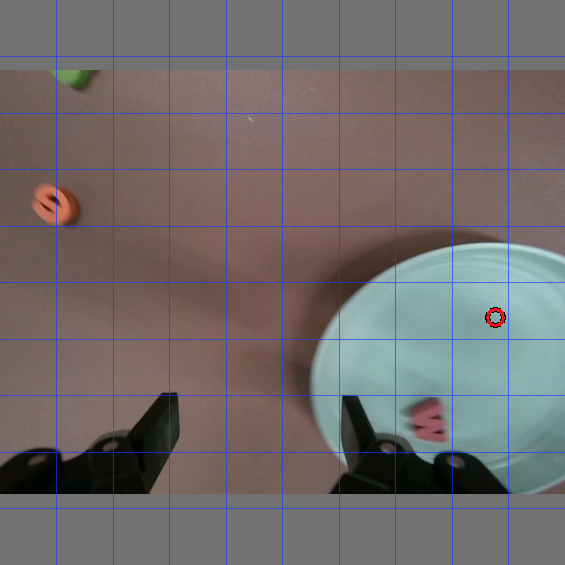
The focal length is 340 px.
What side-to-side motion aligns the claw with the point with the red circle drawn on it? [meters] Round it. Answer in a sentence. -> Seen from the wrist camera, the point with the red circle drawn on it is offset from the fingertips by 0.15 metres right.
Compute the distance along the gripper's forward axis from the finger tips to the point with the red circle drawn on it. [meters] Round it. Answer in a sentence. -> The axial distance from the jaws to the point with the red circle drawn on it is 0.06 metres.
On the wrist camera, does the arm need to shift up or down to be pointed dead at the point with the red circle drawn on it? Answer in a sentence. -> As shown by the wrist cam, the gripper reaches the point with the red circle drawn on it in aim by moving up.
